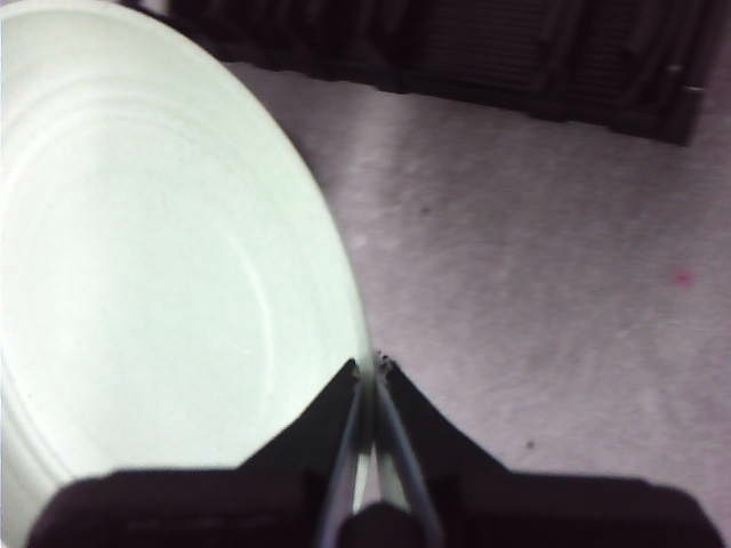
13 centimetres: is pixel <406, 501> farther than that from the camera?
=> No.
Give me the range from the camera to pixel <682, 470>. Reply in plain English.
=> Estimated at 28.6 centimetres.
So is pixel <41, 17> further from the camera than 11 centimetres, would you say?
=> Yes.
Guess how far pixel <528, 208> is from the lens. Reply in plain English.
=> Looks like 33.0 centimetres.
Say which is nearer to the lens: pixel <440, 246> or pixel <581, 107>. Reply in plain English.
=> Pixel <581, 107> is in front.
How much distance separates the camera from pixel <367, 263>? Reply in plain English.
=> Roughly 37.9 centimetres from the viewpoint.
Tell me the distance between pixel <41, 17> and pixel <440, 246>. Reply in plain English.
=> Roughly 25.3 centimetres.
